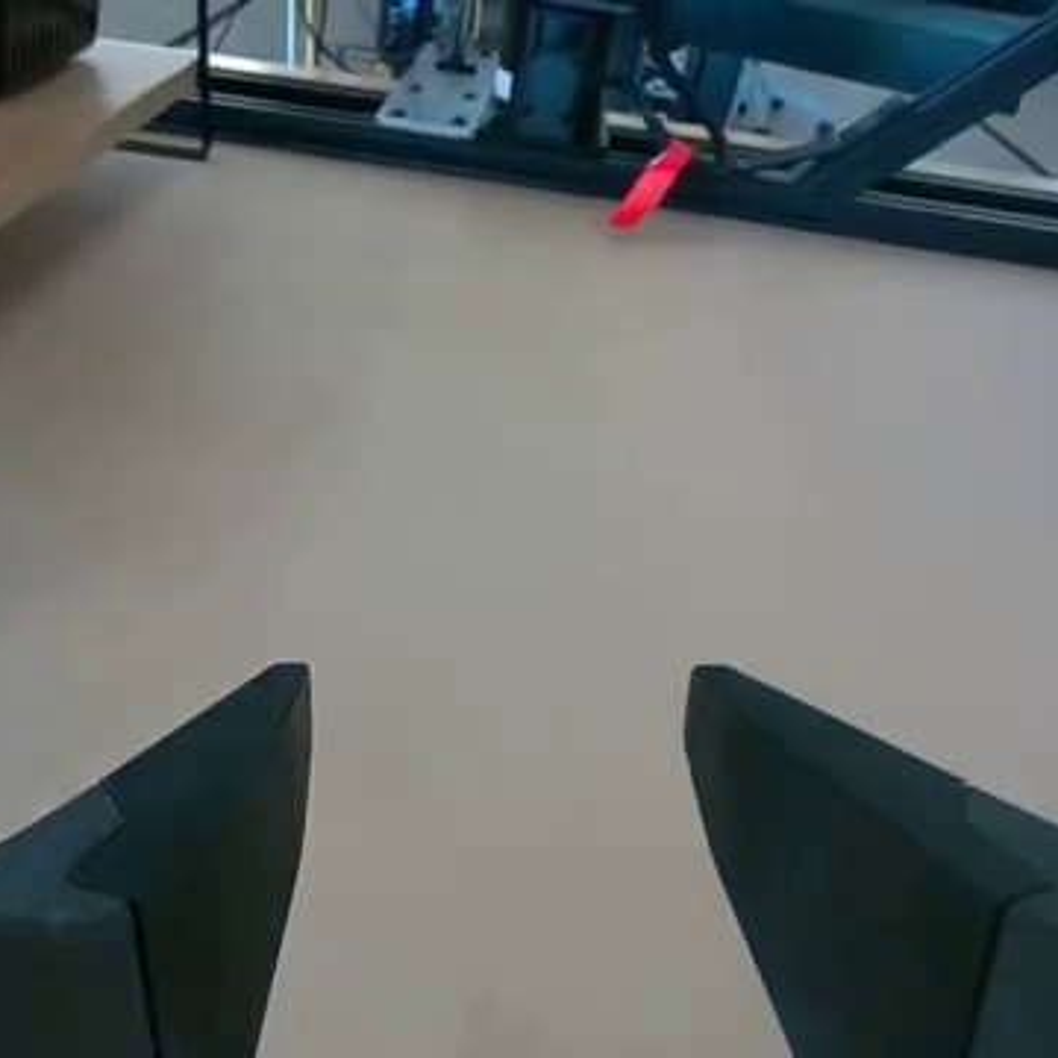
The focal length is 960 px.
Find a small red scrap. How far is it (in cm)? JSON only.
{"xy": [645, 186], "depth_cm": 48.6}
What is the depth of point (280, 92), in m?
0.527
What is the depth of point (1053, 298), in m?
0.489
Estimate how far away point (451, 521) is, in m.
0.297
